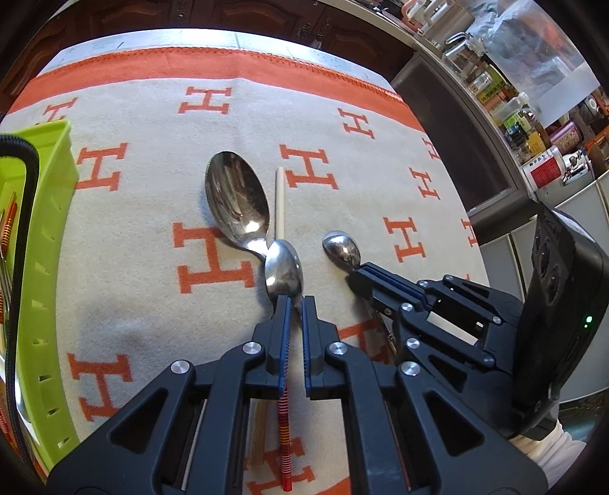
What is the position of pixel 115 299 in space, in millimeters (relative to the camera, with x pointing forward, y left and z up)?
(101, 106, -35)

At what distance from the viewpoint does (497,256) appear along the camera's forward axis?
0.473 metres

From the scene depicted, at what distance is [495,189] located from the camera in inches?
18.07

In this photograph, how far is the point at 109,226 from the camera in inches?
4.44

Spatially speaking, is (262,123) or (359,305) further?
(262,123)

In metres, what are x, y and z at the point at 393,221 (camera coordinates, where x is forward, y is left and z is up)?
(0.214, -0.092, 0.017)

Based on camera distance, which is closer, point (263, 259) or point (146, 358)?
point (146, 358)

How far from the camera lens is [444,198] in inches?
11.21

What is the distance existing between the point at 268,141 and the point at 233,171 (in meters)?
0.068

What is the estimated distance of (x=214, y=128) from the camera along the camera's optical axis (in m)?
0.171

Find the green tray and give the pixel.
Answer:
(53, 244)

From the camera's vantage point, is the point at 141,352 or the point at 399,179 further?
the point at 399,179

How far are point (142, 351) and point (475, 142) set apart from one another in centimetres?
78.2

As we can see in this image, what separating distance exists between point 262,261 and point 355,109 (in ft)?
0.804

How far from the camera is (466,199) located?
55.2 centimetres

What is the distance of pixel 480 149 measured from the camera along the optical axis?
0.473 meters

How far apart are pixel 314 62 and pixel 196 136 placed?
26.8 centimetres

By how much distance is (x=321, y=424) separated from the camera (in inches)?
4.68
